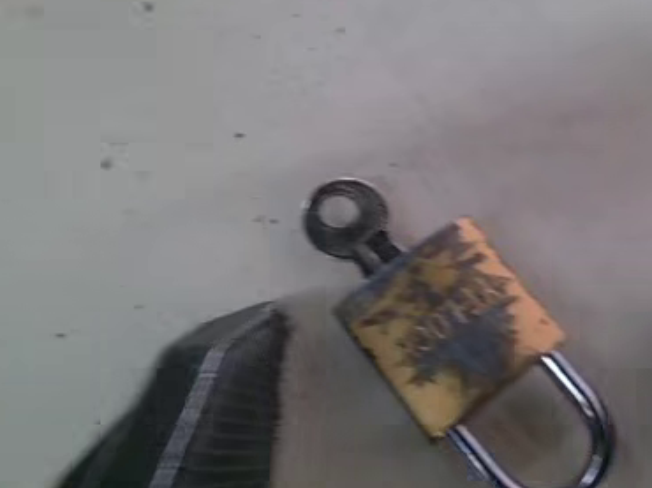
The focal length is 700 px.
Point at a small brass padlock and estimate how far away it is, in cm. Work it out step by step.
Pixel: (444, 319)
Endpoints: (394, 390), (522, 287)
Size in the image = sqrt((522 - 394)^2 + (390 - 287)^2) = 164 px
Real size ≈ 2.2 cm
Distance = focal length * real size / size in the image = 700 * 2.2 / 164 = 9.4 cm
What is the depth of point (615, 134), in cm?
11.3
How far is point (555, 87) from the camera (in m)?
0.115
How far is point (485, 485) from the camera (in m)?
0.096
